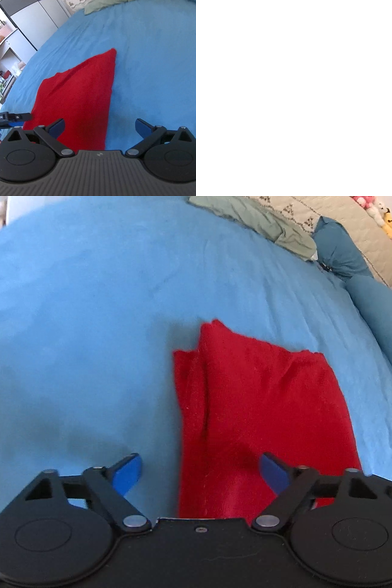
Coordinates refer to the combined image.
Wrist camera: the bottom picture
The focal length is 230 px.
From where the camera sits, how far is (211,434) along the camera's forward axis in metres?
0.163

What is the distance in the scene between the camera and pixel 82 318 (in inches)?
7.55

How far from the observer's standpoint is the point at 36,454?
4.74 inches

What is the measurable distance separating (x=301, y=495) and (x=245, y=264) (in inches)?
19.41

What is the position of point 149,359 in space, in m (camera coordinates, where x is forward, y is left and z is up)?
(0.198, 0.041, 0.029)

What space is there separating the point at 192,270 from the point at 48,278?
0.707ft

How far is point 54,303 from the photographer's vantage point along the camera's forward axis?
7.33 inches

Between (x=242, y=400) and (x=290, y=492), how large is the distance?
11.5 cm

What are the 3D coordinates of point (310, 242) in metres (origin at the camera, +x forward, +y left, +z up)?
(0.798, -0.535, 0.728)

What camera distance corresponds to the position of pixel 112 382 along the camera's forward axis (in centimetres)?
17.2

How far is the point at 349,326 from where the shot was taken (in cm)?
54.5

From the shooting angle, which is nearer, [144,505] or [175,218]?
[144,505]

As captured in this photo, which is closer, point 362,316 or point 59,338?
point 59,338

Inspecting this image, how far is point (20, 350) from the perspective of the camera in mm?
149

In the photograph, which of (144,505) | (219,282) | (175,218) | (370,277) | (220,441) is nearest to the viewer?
(144,505)

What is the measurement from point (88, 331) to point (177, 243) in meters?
0.299

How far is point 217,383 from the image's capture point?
185 millimetres
